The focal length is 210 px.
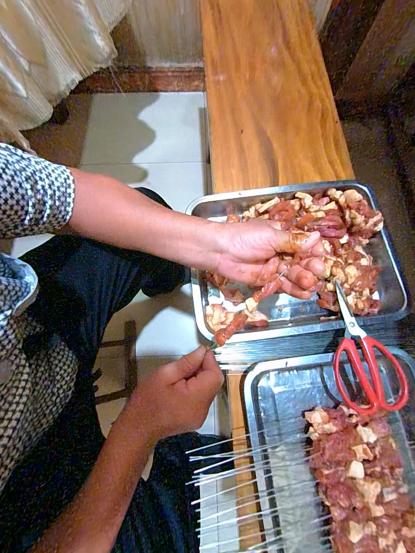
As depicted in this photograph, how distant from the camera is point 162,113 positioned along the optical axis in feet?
3.317

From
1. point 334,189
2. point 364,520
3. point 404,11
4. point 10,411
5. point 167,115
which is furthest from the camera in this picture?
point 167,115

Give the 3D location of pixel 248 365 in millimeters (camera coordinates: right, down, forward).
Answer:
(69, 148, 351)

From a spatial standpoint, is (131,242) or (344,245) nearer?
(131,242)

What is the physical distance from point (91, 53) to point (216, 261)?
1.760 ft

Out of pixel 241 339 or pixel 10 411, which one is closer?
pixel 10 411

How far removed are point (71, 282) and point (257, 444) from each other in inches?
15.27

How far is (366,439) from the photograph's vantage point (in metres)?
0.294

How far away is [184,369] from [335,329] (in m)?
0.246

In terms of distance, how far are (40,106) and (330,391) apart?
0.738 m

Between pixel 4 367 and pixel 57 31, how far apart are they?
584 mm

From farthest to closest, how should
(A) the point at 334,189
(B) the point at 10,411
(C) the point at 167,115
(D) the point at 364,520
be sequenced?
(C) the point at 167,115, (A) the point at 334,189, (D) the point at 364,520, (B) the point at 10,411

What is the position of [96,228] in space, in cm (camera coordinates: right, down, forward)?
(-14.3, -6.1, 27.9)

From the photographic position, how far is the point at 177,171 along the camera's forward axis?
98.9 centimetres

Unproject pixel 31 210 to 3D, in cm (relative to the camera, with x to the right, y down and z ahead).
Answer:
(-18.9, -7.1, 23.5)

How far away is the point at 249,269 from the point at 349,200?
262 millimetres

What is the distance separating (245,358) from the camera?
0.355 m

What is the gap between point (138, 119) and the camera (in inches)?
39.14

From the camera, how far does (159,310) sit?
0.783 m

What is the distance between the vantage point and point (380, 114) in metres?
0.798

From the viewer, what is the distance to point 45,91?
0.434m

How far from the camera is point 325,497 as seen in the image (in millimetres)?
280

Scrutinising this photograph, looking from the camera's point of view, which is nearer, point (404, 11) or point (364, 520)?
point (364, 520)
